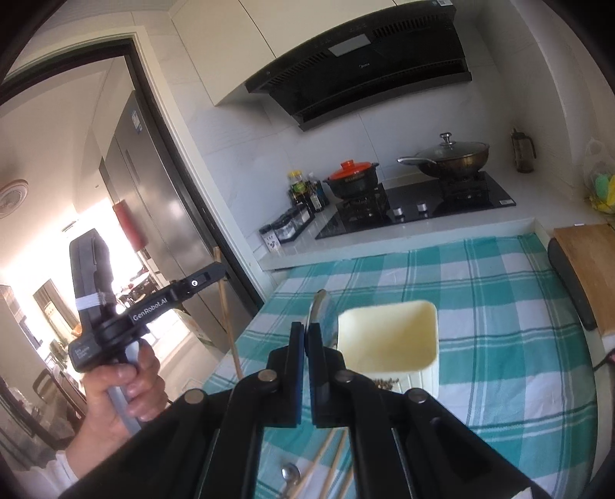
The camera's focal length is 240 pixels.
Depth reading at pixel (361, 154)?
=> 108.7 centimetres
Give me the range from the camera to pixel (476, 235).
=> 52.6 centimetres
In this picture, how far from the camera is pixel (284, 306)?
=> 72.0 centimetres
